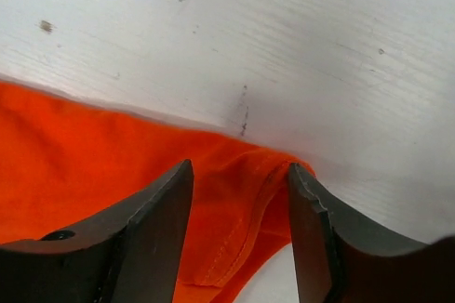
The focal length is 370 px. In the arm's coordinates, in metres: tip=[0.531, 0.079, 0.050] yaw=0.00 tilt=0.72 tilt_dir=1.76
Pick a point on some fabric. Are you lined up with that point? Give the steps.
Fabric: pixel (44, 160)
Spot straight below the gripper: (246, 160)
Error right in the image: about -0.104 m
Error up in the image: about -0.005 m
Image right, in the arm's axes = (cos(yaw), sin(yaw)) = (cos(0.00), sin(0.00)) = (1.000, 0.000)
Image up, in the arm's axes = (-sin(yaw), cos(yaw)) = (0.000, 1.000)
Move = error right * image right + error up * image up = -0.104 * (1.000, 0.000) + (-0.005) * (0.000, 1.000) = (-0.104, -0.005) m
New position = tip + move = (0.531, 0.079) + (-0.104, -0.005) = (0.427, 0.074) m
Length of the move = sqrt((-0.104)^2 + (-0.005)^2) = 0.104 m
Lined up (within 0.02 m)? 0.104 >= 0.02, so no
